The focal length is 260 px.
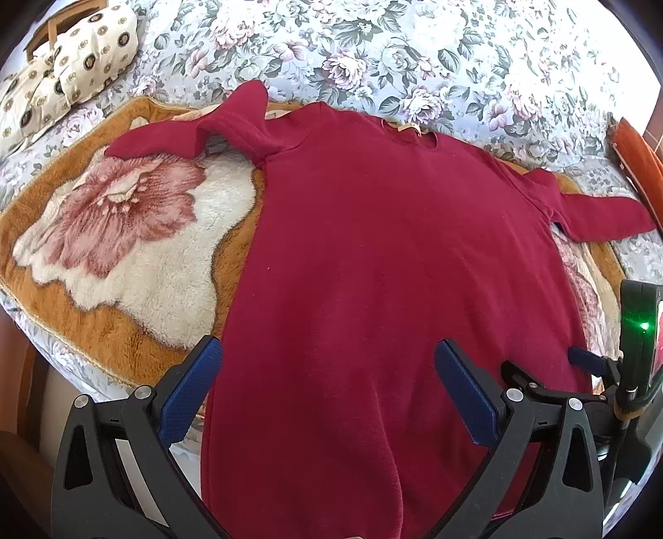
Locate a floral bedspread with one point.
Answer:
(414,54)

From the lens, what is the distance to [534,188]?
284 mm

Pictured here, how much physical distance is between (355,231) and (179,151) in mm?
252

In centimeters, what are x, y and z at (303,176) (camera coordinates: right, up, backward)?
(-2.4, 9.4, -24.1)

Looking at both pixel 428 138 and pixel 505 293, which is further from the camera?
pixel 428 138

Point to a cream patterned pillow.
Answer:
(83, 54)

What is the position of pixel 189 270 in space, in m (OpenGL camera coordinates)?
(-0.109, 0.001, -0.181)

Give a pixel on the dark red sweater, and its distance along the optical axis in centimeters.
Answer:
(394, 270), 18.9 centimeters

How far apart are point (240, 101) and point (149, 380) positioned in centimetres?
29.6

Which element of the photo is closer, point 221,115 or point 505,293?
point 505,293

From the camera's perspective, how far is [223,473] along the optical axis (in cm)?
10.1

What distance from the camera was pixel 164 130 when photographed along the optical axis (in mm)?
290

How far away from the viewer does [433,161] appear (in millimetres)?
302

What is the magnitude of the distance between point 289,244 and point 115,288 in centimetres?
15.7

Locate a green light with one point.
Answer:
(644, 326)

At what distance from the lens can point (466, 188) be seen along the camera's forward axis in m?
0.273

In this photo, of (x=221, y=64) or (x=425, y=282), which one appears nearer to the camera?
(x=425, y=282)

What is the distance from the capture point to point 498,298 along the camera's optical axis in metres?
0.187

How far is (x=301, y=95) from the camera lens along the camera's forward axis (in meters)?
0.388

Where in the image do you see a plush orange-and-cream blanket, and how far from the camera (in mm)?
(124, 232), 190 mm

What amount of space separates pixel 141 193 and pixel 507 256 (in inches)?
15.87

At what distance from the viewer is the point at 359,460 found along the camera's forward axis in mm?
115
